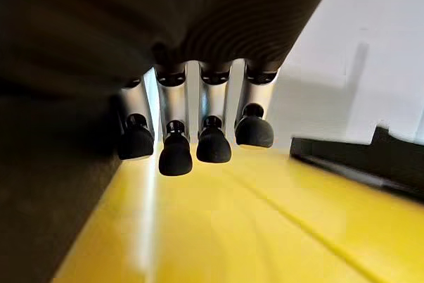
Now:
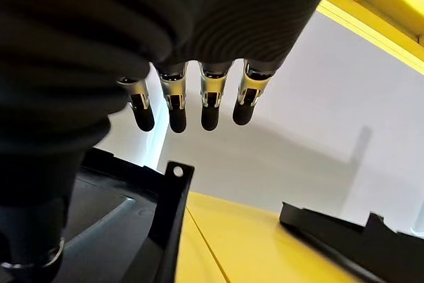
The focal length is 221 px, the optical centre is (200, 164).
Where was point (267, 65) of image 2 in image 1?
on the gripper
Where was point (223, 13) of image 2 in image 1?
on the gripper
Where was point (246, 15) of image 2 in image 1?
on the gripper
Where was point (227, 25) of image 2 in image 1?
on the gripper
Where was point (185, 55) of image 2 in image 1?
on the gripper
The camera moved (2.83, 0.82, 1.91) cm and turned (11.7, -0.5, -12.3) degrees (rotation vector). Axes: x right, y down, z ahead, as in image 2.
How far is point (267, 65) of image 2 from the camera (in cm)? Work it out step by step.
In image 1: it moves with the camera, so can't triangulate
Depth by eye ≈ 10.4 cm
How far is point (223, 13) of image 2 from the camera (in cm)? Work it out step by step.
In image 1: it moves with the camera, so can't triangulate
Depth by eye ≈ 6.3 cm
